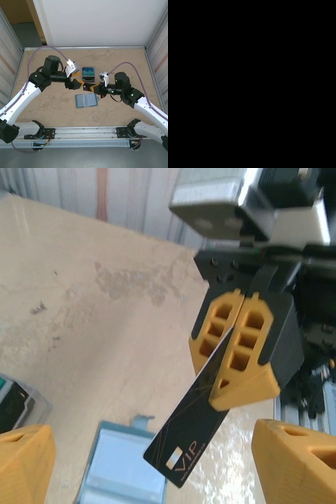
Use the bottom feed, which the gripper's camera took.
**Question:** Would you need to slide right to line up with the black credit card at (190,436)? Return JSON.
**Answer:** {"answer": true}

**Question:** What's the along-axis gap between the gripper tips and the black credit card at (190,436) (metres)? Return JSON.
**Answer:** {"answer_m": 0.044}

